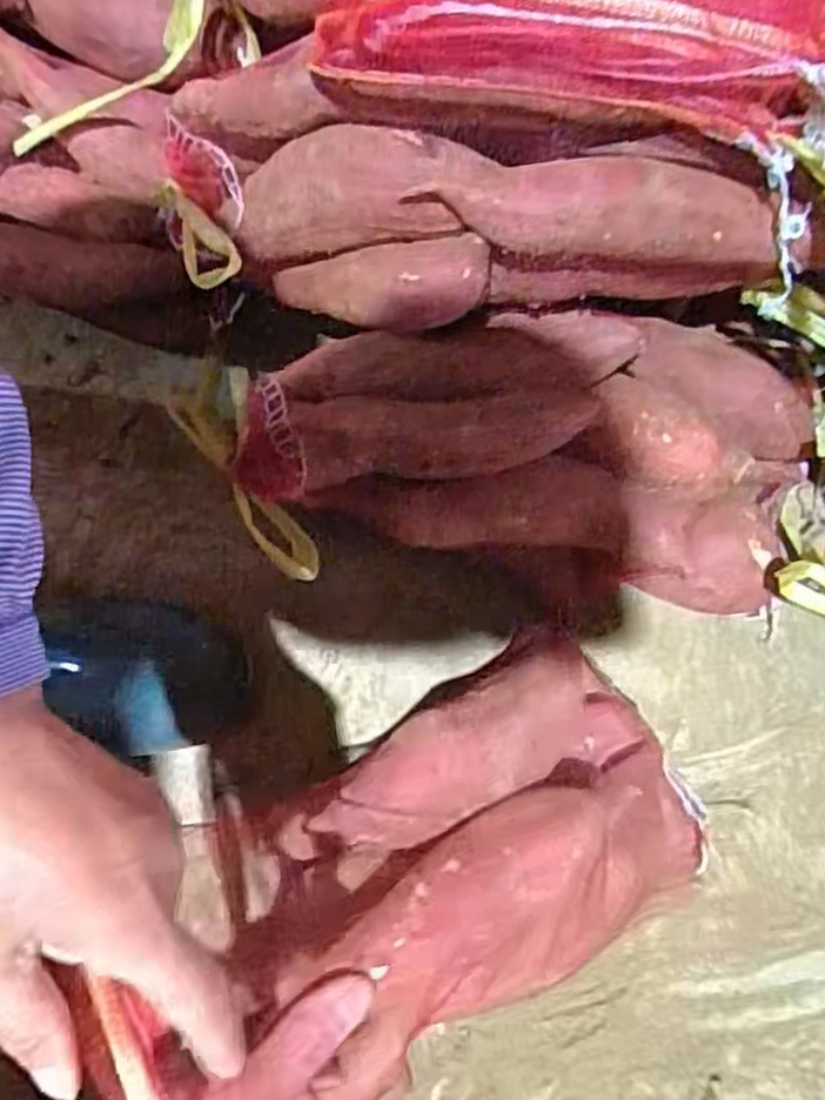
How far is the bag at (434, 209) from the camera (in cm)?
39.2
